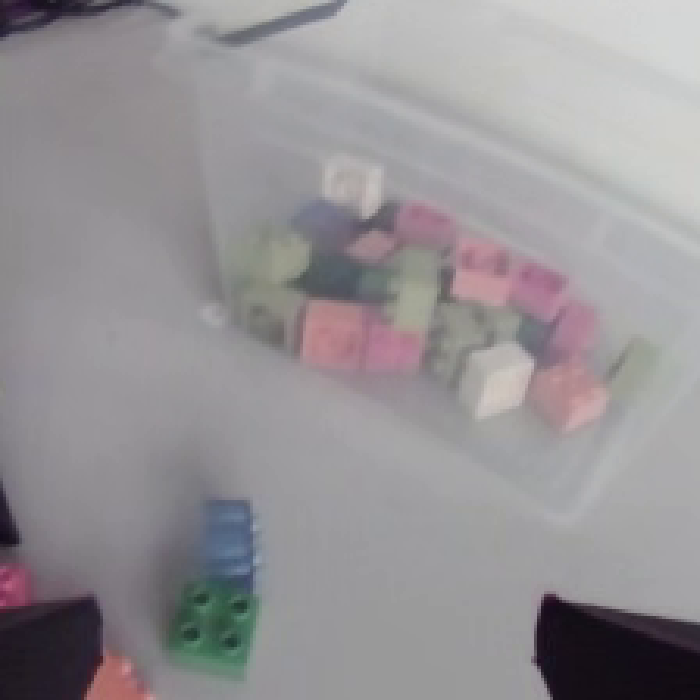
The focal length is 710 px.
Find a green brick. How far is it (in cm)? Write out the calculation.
Position in the image: (214, 626)
Edge pixels: (176, 618), (252, 637)
Apparent size = sqrt((252 - 176)**2 + (637 - 618)**2) = 78 px
Physical size ~ 3.2 cm
Depth = focal length * physical size / apparent size = 710 * 3.2 / 78 = 29.1 cm
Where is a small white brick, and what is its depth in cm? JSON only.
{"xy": [498, 370], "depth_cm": 30.2}
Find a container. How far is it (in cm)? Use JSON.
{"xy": [582, 214], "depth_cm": 21.2}
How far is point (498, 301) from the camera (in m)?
0.272
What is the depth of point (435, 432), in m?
0.372
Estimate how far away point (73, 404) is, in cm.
36.5
